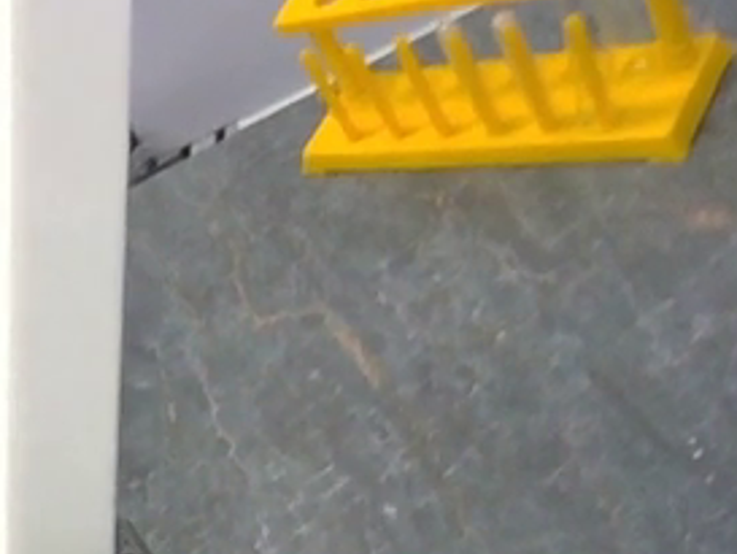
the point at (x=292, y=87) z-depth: 37 inches.
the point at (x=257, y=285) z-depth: 28 inches.
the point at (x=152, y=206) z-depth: 33 inches.
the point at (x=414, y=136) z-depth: 29 inches.
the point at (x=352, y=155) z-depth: 29 inches.
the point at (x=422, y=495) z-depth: 22 inches.
